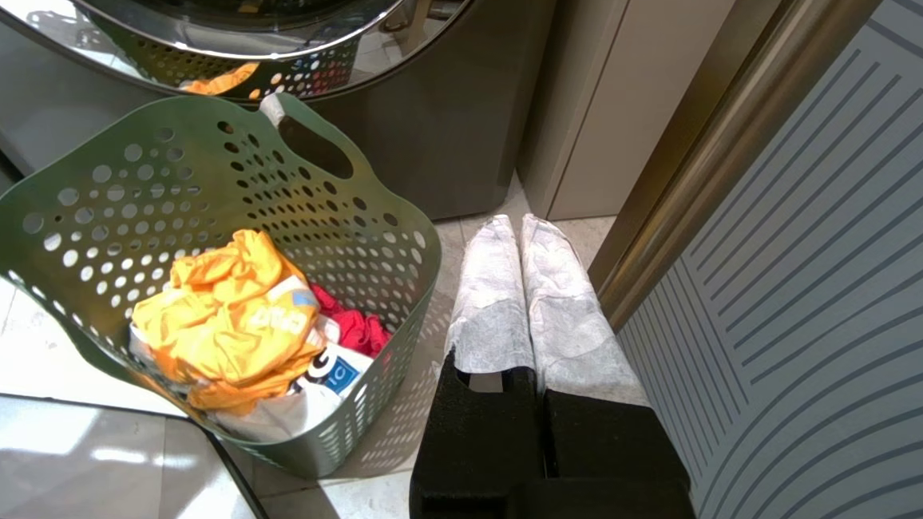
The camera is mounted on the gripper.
Q: I need to know whether the yellow garment at column 226, row 328 is too wide for fingers that open to 10 centimeters. Is it? Write 1 for yes and 0 for no.
A: 1
Q: To get the yellow garment at column 226, row 328 onto the laundry basket at column 190, row 175, is the required image direction down or up?
A: Up.
Q: Which horizontal direction should the yellow garment at column 226, row 328 be moved so that it is in the centre of the image, not off to one side?
A: Right.
